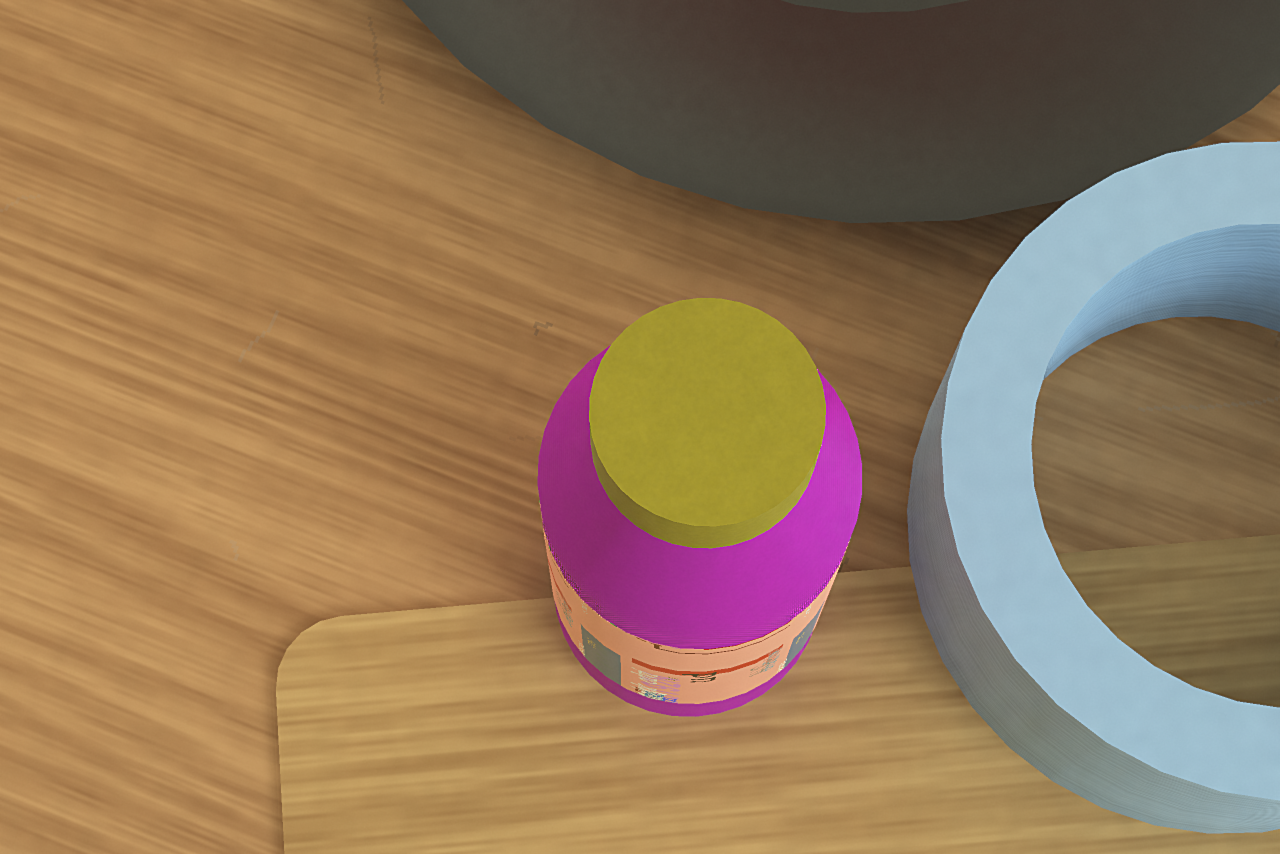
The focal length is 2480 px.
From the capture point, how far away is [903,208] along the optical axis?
0.421 meters

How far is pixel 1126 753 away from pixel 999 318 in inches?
2.72

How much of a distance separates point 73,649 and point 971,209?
16.9 cm

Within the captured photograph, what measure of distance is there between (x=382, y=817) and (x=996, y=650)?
10.7cm

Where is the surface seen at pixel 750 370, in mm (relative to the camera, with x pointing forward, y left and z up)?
(315, -14, 7)

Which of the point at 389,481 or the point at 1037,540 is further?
the point at 389,481

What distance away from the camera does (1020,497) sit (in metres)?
0.376

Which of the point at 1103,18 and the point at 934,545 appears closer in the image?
the point at 934,545

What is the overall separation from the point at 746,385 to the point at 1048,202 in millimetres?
125

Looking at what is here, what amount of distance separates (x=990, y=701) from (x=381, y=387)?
0.118 metres

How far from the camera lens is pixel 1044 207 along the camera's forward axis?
1.445 ft

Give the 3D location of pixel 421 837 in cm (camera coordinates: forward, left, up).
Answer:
(41.0, 3.6, -6.8)

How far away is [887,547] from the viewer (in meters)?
0.424

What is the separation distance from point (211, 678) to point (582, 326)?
88 mm

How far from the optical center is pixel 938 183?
0.423 meters

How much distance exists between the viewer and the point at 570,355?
17.04 inches

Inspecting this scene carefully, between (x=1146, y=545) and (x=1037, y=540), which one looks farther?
(x=1146, y=545)

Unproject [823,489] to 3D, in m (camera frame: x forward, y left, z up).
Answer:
(0.333, -0.025, -0.008)

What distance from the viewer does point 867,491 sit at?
42.7 centimetres

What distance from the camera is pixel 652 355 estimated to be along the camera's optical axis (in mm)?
316

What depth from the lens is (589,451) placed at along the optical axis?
330mm
